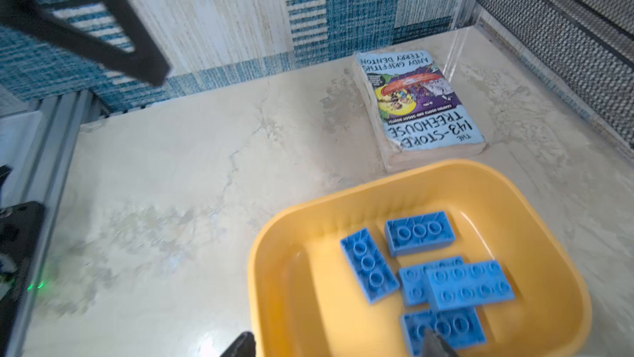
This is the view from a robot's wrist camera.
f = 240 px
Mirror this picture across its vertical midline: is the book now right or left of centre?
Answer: Left
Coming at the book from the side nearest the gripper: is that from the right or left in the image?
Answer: Left
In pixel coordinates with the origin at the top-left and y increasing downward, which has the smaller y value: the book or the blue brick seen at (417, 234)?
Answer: The book
